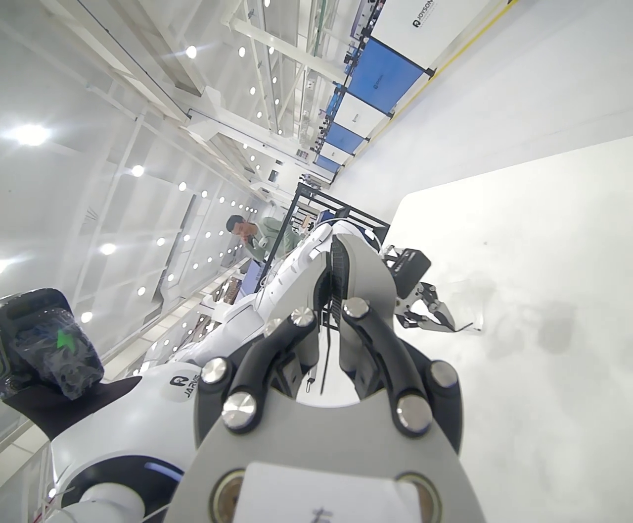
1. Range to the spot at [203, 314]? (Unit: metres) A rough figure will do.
5.9 m.
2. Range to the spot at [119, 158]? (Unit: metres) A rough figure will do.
3.2 m.
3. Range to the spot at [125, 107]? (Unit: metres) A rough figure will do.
3.0 m.
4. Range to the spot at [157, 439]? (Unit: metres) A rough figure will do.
0.4 m.
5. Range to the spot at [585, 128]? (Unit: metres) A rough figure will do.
1.1 m.
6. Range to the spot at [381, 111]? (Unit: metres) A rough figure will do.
4.5 m.
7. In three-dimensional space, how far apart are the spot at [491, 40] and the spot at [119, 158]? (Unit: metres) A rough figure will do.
4.8 m.
